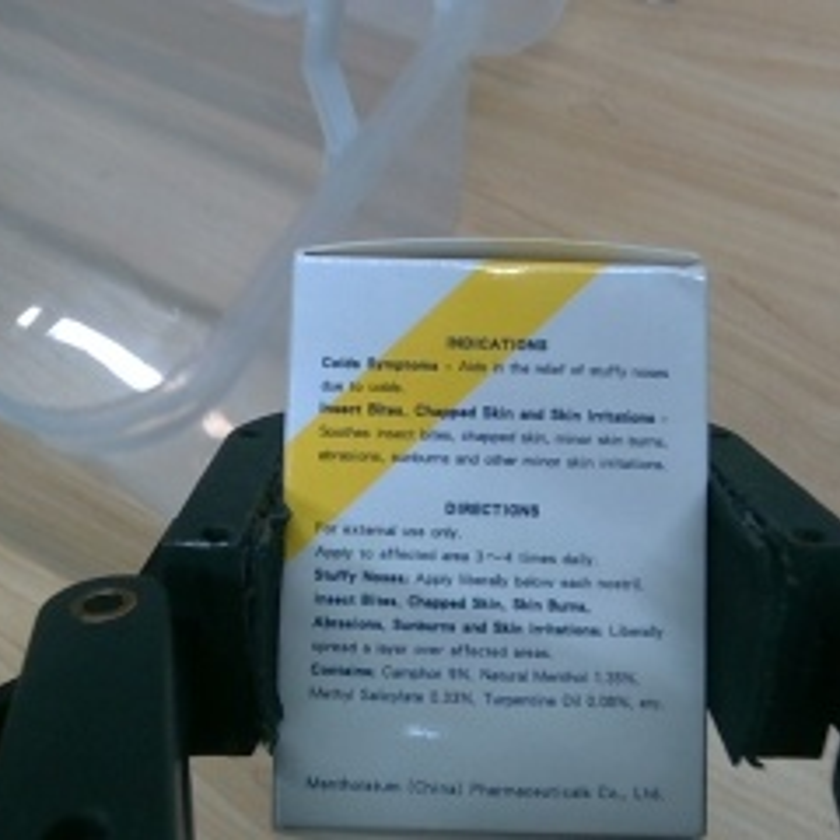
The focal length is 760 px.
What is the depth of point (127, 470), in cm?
25.8
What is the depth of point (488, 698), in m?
0.081
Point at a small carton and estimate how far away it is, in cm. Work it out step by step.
Pixel: (498, 407)
Endpoints: (287, 536), (700, 540)
Size in pixels = √((700 − 287)² + (540 − 536)²) = 413 px
Physical size ≈ 4.5 cm
Depth = focal length × physical size / size in pixels = 760 × 4.5 / 413 = 8.3 cm
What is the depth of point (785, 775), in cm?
21.4
